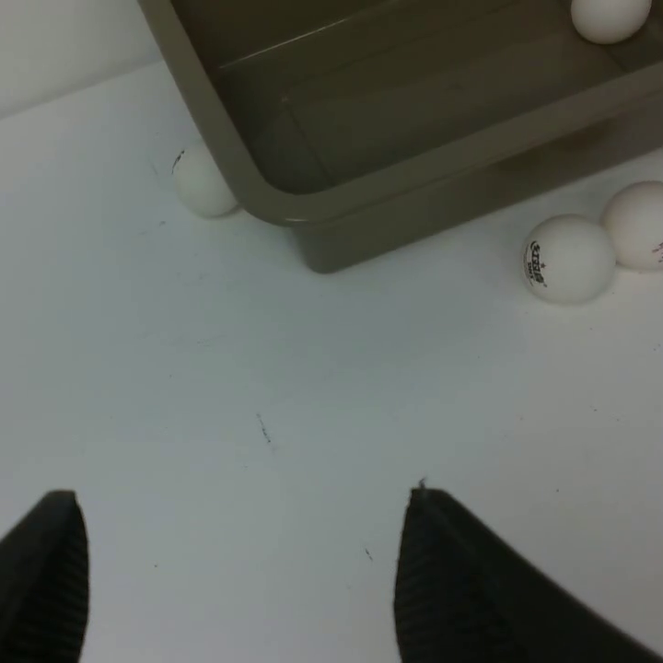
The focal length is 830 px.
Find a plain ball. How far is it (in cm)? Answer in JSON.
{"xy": [201, 185], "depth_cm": 43.0}
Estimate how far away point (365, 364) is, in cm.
39.6
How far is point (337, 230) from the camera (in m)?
0.373
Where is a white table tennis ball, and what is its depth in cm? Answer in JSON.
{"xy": [650, 215], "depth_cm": 37.4}
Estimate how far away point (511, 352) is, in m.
0.389
